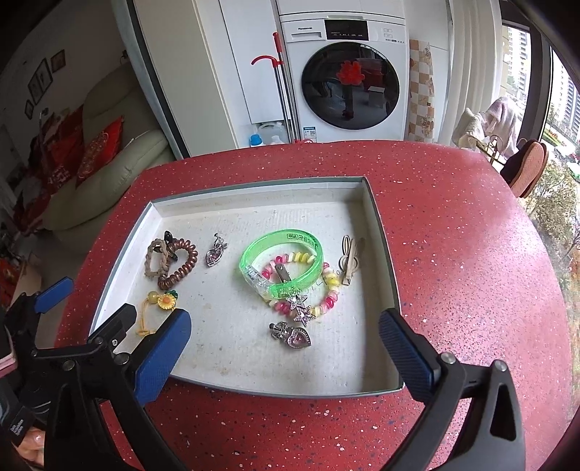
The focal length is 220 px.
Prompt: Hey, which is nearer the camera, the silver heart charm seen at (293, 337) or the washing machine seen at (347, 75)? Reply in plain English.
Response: Comparing how far the silver heart charm seen at (293, 337) and the washing machine seen at (347, 75) are from the camera, the nearer is the silver heart charm.

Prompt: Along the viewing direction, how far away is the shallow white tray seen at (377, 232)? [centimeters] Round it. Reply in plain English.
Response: Seen from the camera, the shallow white tray seen at (377, 232) lies at a depth of 20cm.

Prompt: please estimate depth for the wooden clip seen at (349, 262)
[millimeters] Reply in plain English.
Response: In camera coordinates, the wooden clip seen at (349, 262) has a depth of 201mm.

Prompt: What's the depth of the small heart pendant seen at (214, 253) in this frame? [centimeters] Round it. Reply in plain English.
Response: From the viewpoint of this photo, the small heart pendant seen at (214, 253) is 23cm away.

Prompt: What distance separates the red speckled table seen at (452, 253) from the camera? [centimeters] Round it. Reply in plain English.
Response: Seen from the camera, the red speckled table seen at (452, 253) lies at a depth of 19cm.

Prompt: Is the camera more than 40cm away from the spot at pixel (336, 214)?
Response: nope

